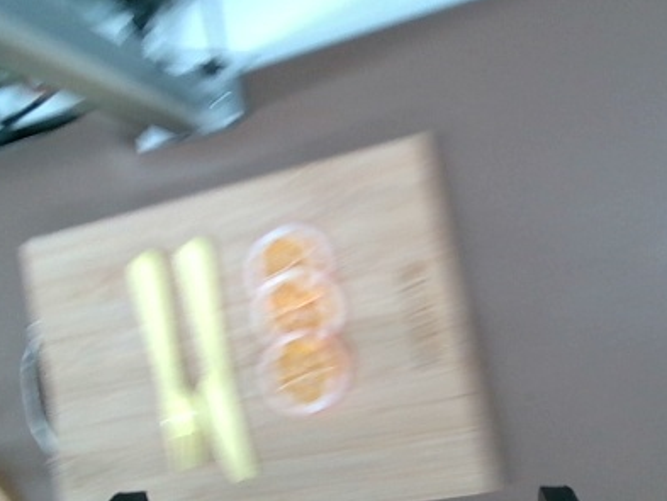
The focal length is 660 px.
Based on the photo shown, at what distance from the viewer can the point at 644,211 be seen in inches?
15.96

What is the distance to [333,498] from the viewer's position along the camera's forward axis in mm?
449

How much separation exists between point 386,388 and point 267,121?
0.701ft

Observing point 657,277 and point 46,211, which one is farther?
point 46,211

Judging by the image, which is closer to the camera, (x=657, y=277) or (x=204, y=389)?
(x=657, y=277)

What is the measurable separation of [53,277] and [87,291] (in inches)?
1.34

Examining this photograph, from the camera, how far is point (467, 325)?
0.44 metres

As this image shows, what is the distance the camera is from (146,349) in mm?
493

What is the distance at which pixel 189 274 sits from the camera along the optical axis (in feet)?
1.59

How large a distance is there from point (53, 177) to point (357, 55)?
0.27m

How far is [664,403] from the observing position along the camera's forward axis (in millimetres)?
394

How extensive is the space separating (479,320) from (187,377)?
0.21 meters

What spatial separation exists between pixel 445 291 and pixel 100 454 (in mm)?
289

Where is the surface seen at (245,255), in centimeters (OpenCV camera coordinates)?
(-6.2, 0.4, 47.3)

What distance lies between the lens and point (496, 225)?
0.44m

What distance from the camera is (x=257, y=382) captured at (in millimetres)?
465

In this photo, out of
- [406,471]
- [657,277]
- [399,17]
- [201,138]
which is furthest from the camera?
[201,138]

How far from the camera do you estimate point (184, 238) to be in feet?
1.61

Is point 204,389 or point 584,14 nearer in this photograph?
point 584,14

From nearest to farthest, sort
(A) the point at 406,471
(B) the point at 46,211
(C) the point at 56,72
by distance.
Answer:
(C) the point at 56,72 < (A) the point at 406,471 < (B) the point at 46,211

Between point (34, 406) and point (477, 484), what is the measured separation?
34.7 centimetres

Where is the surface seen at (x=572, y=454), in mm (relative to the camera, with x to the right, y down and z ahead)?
(155, 132, 411)

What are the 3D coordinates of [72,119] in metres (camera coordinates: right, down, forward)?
(-0.208, -0.104, 0.545)
